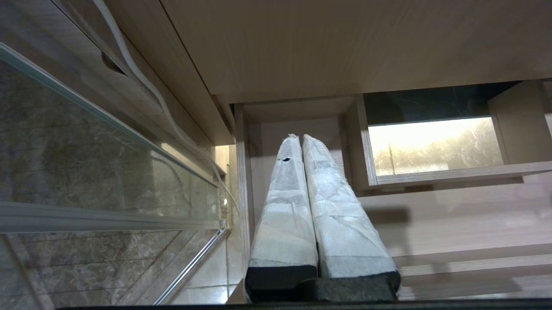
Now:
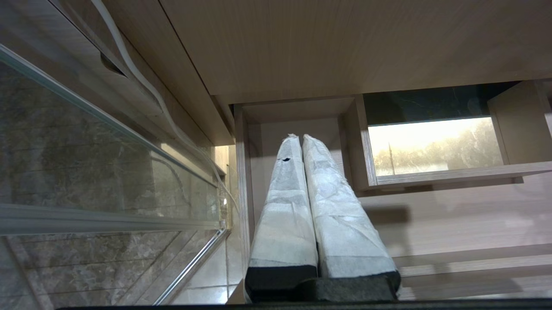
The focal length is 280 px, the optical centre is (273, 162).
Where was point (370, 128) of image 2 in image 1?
[370, 128]
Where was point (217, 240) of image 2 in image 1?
[217, 239]
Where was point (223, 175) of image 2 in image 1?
[223, 174]
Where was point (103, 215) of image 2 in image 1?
[103, 213]
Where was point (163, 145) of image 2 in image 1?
[163, 145]
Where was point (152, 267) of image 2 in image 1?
[152, 267]
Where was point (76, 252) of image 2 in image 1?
[77, 251]
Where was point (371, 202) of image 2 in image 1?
[371, 202]
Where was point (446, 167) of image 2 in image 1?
[446, 167]
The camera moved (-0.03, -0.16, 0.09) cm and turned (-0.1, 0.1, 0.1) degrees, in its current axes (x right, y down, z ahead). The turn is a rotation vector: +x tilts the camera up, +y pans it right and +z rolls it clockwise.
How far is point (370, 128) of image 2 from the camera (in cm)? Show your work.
Match in image 1: (370, 128)
Lens distortion: small
Corrected for the turn = (370, 128) rotated by (0.1, -0.1, -0.1) degrees = (369, 127)
Shift in x = 369 - 370 = -1 px, too small to triangulate
Depth by eye: about 76.1 cm
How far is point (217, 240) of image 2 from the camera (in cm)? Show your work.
Match in image 1: (217, 239)
Lens distortion: small
Corrected for the turn = (217, 239) rotated by (0.1, -0.1, -0.1) degrees = (217, 239)
Shift in y = 239 - 240 = -1 px, too small to triangulate
Depth by eye: about 86.4 cm
